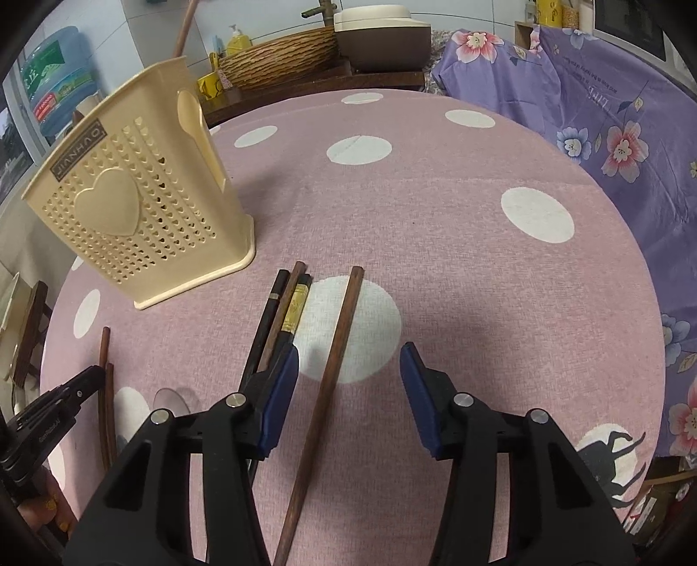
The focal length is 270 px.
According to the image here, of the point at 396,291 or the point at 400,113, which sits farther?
the point at 400,113

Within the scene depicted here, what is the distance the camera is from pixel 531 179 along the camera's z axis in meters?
0.202

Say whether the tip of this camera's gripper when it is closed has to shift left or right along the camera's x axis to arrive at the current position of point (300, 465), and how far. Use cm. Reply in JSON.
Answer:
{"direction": "left", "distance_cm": 2.5}

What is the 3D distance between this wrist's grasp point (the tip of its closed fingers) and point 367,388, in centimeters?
2.0

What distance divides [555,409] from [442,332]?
83 mm

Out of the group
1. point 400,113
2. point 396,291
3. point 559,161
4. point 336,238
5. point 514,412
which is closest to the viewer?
point 514,412

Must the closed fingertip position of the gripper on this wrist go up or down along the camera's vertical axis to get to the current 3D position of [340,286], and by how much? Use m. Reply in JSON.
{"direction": "up", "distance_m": 0.033}

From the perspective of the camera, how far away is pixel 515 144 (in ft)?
0.792

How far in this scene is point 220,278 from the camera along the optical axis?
7.48 inches

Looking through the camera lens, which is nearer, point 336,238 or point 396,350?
point 396,350

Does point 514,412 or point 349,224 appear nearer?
point 514,412

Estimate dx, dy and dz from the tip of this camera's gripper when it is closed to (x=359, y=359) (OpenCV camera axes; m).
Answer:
(0.004, 0.005, 0.010)

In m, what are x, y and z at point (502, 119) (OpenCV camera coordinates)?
(0.218, -0.231, 0.285)

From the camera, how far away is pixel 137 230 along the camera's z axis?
0.133 m

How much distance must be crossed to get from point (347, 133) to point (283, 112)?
0.626 ft

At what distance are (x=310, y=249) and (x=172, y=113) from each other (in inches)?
5.15

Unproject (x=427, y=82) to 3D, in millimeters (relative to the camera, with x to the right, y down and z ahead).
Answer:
(190, -484, 499)

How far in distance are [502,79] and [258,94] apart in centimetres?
61.6

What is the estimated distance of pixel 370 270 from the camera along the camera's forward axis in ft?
0.563

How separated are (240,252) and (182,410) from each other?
118 millimetres

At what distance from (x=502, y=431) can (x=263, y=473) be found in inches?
4.61

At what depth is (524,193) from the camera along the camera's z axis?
19.2cm

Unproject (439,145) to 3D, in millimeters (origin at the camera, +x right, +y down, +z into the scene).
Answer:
(97, -145, 250)

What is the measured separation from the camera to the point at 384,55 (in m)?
0.447

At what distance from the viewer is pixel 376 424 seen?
0.388 feet

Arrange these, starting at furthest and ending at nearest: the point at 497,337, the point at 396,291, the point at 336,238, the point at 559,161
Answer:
the point at 559,161 → the point at 336,238 → the point at 396,291 → the point at 497,337

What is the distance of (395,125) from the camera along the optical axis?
0.960ft
